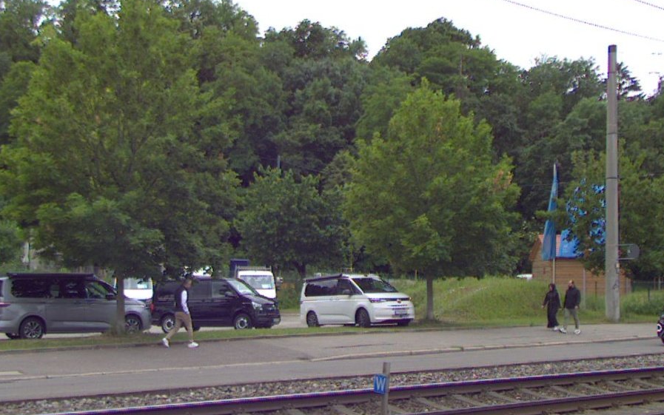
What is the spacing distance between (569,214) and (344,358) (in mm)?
25105

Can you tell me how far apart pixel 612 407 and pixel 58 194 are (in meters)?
16.1

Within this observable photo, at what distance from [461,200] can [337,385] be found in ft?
55.8

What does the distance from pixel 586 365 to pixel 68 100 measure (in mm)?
13034

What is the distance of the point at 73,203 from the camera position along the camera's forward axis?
52.8 ft

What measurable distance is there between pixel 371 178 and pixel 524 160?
59.0 metres

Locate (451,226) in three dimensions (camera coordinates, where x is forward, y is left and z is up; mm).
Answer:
(28949, -4565, -739)

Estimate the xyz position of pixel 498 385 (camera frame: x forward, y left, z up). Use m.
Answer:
(10.54, -2.35, -2.44)

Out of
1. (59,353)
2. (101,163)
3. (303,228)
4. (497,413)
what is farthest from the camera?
(303,228)

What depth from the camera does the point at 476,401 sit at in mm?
8144

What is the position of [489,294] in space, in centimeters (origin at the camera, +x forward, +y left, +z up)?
(3450, -720, -390)

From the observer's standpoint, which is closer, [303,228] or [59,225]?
[59,225]

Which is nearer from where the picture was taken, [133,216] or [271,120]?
[133,216]

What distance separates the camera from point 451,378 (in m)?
9.91

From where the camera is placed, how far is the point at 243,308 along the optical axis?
25.2 meters

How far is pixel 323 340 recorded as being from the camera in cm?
1936

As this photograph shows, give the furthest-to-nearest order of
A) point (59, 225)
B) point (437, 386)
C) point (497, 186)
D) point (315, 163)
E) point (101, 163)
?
point (315, 163)
point (497, 186)
point (101, 163)
point (59, 225)
point (437, 386)

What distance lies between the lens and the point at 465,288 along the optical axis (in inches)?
1376

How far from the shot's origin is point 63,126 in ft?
59.4

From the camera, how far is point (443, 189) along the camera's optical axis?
26.4 m

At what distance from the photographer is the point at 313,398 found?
8.59 metres

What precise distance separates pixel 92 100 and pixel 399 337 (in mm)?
10488

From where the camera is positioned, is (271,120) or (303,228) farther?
(271,120)
